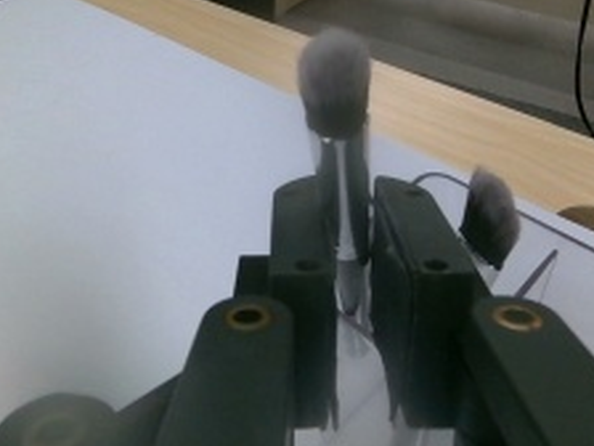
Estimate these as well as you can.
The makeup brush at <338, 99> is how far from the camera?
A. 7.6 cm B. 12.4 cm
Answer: A
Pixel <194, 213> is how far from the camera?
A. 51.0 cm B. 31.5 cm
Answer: B
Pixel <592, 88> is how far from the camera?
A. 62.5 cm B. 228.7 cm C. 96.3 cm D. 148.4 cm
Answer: D
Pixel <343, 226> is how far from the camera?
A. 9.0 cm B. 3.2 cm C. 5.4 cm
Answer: A
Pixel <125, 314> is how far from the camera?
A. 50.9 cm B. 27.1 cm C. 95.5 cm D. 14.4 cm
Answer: B
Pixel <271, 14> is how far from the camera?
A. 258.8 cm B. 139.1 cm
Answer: B
